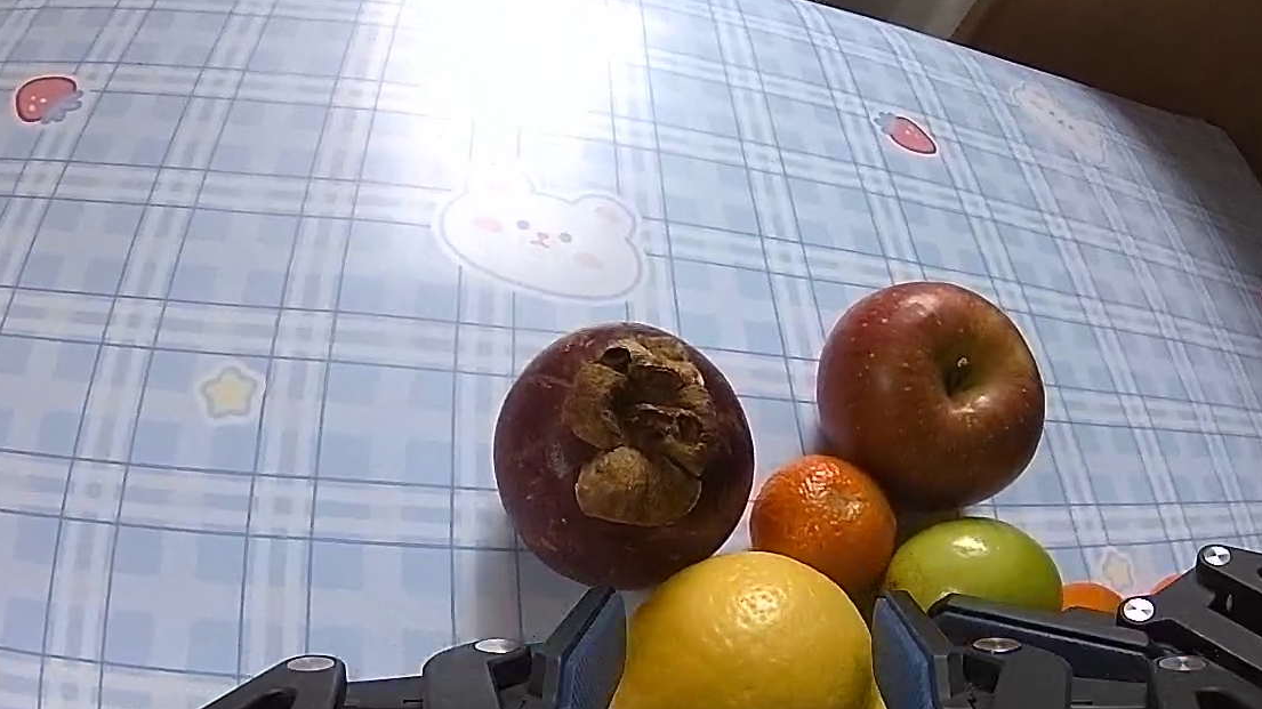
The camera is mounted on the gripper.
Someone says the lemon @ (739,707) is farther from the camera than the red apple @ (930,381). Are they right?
no
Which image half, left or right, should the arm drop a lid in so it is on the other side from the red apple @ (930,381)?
left
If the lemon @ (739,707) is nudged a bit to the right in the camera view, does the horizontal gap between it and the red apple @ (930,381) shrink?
yes
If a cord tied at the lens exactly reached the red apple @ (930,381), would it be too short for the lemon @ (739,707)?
no
